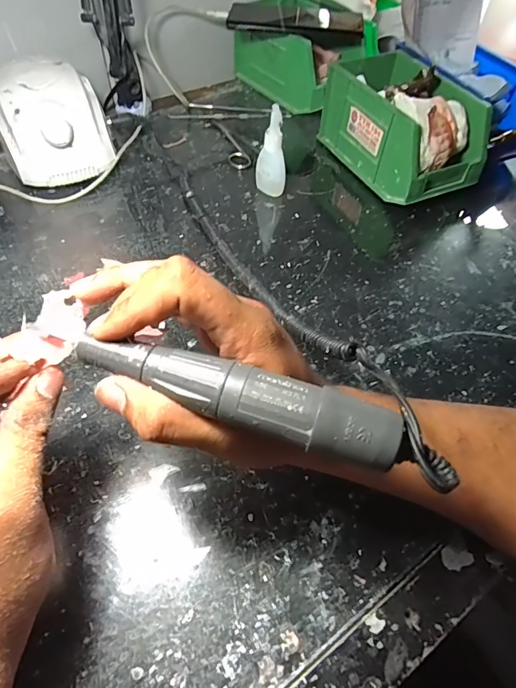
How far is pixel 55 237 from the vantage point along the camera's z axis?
0.41 metres

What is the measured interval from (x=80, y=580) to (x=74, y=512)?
0.126 feet

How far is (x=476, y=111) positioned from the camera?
1.420ft

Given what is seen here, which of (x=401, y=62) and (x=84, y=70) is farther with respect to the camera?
(x=84, y=70)

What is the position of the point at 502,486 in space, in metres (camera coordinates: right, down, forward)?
(0.125, 0.073, 0.221)

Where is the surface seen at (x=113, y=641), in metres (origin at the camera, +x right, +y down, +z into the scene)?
(-0.075, 0.155, 0.225)

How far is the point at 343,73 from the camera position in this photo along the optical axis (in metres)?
0.46

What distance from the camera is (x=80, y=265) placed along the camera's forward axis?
0.39 m

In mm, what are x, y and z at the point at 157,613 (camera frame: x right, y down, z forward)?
(-54, 146, 233)

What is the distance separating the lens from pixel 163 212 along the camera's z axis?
0.44 meters

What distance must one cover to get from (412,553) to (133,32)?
619 millimetres

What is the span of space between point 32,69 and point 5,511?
1.498 ft

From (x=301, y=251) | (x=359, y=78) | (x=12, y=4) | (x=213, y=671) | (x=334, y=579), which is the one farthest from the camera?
(x=12, y=4)

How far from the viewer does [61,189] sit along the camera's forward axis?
449mm

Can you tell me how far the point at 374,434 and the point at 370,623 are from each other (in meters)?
0.14

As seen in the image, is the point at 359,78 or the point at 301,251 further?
the point at 359,78

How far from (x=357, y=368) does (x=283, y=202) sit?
221mm

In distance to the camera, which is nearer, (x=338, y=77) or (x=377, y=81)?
(x=338, y=77)

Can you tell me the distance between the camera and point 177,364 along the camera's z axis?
0.18m

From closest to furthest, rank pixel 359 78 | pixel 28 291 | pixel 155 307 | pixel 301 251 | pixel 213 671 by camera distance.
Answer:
pixel 155 307
pixel 213 671
pixel 28 291
pixel 301 251
pixel 359 78

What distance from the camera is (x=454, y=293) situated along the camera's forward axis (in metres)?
0.39

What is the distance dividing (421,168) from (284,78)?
24.5 centimetres

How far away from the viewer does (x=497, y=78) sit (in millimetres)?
476
